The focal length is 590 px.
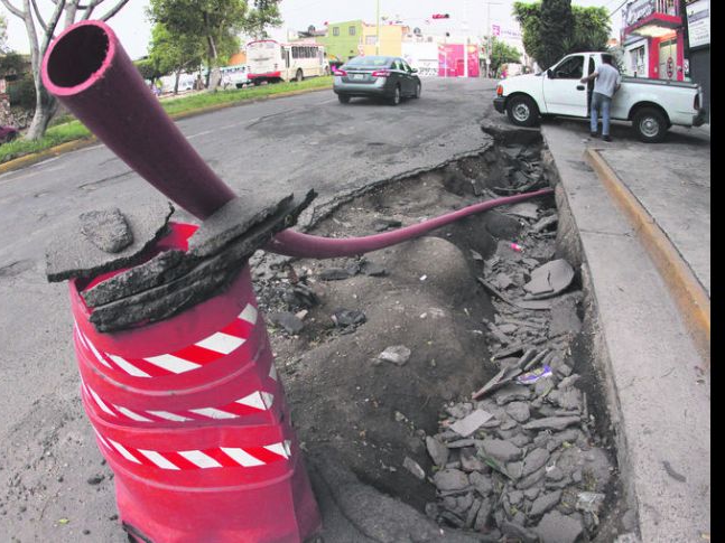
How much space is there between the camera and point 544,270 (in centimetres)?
572

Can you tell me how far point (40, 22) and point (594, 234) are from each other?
13.4 metres

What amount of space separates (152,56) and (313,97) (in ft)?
103

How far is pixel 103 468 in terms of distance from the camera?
3.00 metres

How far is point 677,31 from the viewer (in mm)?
16987

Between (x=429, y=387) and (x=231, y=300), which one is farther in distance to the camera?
(x=429, y=387)

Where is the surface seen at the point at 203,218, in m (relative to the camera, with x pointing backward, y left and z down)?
(-2.04, 0.56, -0.18)

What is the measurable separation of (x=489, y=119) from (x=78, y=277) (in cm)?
1192

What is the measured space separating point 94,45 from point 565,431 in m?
3.14

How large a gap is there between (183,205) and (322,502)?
4.96 feet

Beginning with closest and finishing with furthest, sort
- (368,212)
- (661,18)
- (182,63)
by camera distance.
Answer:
1. (368,212)
2. (661,18)
3. (182,63)

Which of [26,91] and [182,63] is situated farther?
[182,63]

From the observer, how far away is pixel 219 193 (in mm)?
2014

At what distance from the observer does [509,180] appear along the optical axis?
9.03 meters

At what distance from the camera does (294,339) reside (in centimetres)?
441

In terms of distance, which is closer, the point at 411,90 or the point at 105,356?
the point at 105,356

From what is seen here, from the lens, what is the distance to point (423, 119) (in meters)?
12.7

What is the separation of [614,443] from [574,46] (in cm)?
2028

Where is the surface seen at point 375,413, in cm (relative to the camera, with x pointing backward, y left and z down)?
(-348, -8, 84)

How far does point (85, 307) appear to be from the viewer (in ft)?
6.53

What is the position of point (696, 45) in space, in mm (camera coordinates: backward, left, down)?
(-14283, -8020, -5440)

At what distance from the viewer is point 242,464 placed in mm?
2170

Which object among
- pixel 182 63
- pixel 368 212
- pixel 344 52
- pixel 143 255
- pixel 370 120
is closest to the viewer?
pixel 143 255
